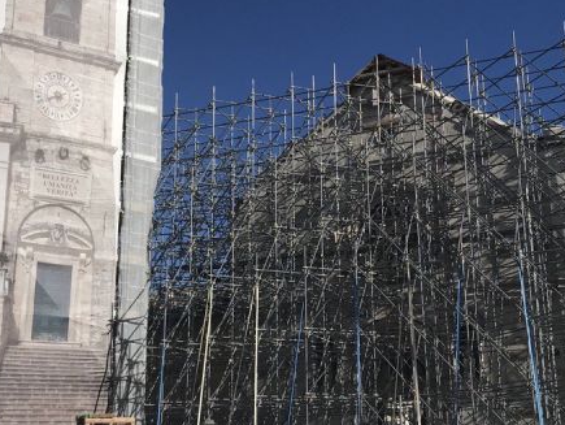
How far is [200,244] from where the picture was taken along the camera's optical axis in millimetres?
29544

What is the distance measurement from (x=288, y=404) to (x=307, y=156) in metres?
8.24

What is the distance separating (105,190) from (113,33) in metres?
5.27

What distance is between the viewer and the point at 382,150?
2996 cm

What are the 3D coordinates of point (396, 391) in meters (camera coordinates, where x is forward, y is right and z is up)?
(24.75, 3.18, -4.98)

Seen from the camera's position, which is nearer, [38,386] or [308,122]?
[38,386]

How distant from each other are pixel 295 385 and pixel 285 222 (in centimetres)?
557

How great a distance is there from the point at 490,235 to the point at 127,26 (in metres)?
13.4

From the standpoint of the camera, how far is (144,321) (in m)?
26.7

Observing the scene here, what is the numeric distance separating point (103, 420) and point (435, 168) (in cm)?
1391

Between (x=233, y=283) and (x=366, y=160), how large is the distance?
5.86 metres

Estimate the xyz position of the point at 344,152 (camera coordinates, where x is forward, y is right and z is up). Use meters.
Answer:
(29.37, 2.05, 1.96)

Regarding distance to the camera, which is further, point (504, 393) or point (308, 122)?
point (308, 122)

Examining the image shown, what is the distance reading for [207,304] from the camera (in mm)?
26029

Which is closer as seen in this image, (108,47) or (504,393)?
(504,393)

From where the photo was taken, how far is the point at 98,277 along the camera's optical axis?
2662 cm

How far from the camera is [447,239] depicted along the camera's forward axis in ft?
88.3

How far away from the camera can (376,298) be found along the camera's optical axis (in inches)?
1071

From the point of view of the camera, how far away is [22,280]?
2546cm

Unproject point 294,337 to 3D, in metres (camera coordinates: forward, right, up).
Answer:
(26.68, 0.36, -3.72)

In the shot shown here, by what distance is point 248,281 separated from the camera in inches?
1082
